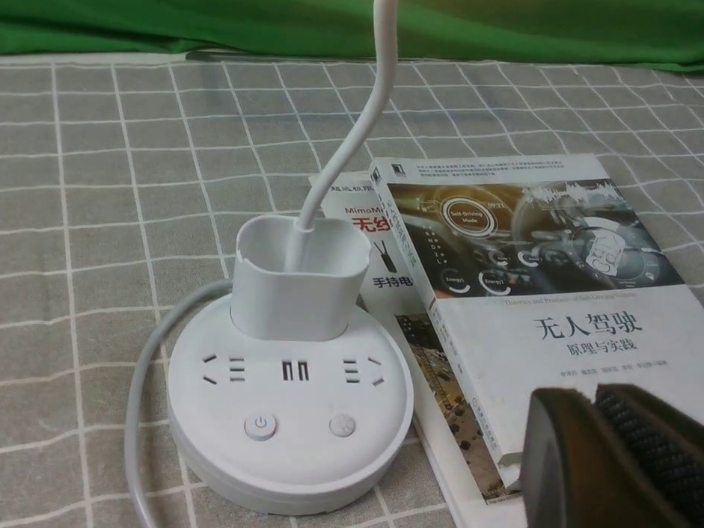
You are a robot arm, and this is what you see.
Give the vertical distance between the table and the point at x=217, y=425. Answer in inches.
1.2 inches
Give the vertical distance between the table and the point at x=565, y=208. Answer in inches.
1.5 inches
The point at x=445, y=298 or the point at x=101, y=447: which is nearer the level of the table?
The point at x=101, y=447
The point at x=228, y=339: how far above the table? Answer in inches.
1.2 inches
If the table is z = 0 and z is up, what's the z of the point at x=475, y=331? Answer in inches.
1.5 inches
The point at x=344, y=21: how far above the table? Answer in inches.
1.4 inches
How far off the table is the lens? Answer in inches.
13.0 inches
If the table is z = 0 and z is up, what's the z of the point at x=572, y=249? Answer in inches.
1.5 inches
